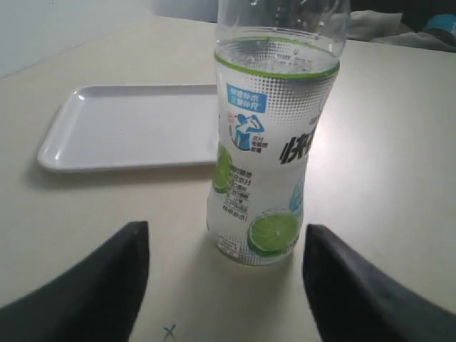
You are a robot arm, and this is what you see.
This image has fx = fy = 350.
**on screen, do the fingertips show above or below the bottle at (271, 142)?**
below

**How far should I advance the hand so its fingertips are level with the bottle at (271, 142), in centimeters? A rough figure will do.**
roughly 7 centimeters

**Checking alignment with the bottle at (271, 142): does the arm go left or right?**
right

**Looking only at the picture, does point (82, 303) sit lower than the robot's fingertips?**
yes

